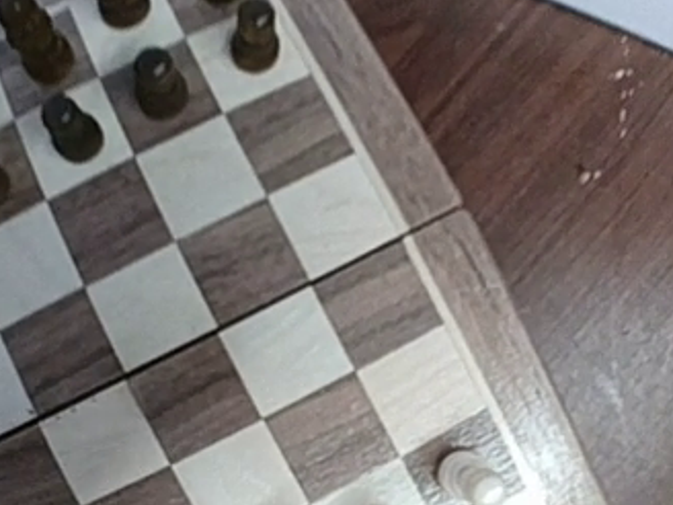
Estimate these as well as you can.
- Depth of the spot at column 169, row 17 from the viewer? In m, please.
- 0.212 m
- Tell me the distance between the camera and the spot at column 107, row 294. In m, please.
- 0.197 m
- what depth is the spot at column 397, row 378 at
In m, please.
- 0.203 m
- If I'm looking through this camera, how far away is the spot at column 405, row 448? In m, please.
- 0.201 m
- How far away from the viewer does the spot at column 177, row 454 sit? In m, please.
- 0.192 m
